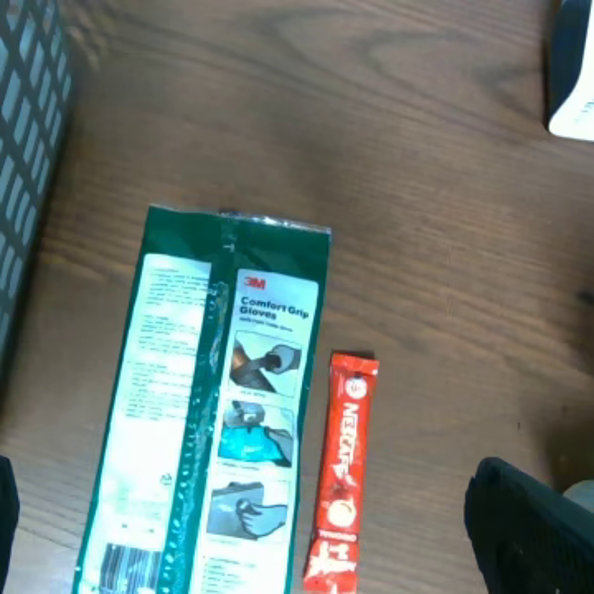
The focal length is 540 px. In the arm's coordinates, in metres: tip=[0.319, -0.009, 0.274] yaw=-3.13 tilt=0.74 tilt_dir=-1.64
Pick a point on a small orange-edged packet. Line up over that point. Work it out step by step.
Small orange-edged packet: at (342, 566)
Where the gripper would land: (204, 459)
Offset right in the picture ~ 0.091 m
Offset up in the picture ~ -0.067 m
Picture right, in the arm's axes = (cos(yaw), sin(yaw)) = (cos(-3.13), sin(-3.13)) = (-1.000, -0.012)
Picture up, in the arm's axes = (-sin(yaw), cos(yaw)) = (0.012, -1.000)
Move = offset right * picture right + offset up * picture up = 0.091 * (-1.000, -0.012) + (-0.067) * (0.012, -1.000) = (-0.092, 0.066) m
New position = tip + move = (0.319, -0.009) + (-0.092, 0.066) = (0.227, 0.057) m
Distance to move = sqrt((-0.092)**2 + 0.066**2) = 0.113 m
Lined up before moving (within 0.02 m)? 0.113 >= 0.02, so no
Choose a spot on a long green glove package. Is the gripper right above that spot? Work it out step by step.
Long green glove package: at (192, 517)
Where the gripper would land: (204, 459)
Offset right in the picture ~ -0.007 m
Offset up in the picture ~ -0.036 m
Picture right, in the arm's axes = (cos(yaw), sin(yaw)) = (cos(-3.13), sin(-3.13)) = (-1.000, -0.012)
Picture up, in the arm's axes = (-sin(yaw), cos(yaw)) = (0.012, -1.000)
Move = offset right * picture right + offset up * picture up = -0.007 * (-1.000, -0.012) + (-0.036) * (0.012, -1.000) = (0.007, 0.036) m
New position = tip + move = (0.319, -0.009) + (0.007, 0.036) = (0.326, 0.027) m
Distance to move = sqrt(0.007**2 + 0.036**2) = 0.037 m
Lined up (within 0.02 m)? 0.037 >= 0.02, so no
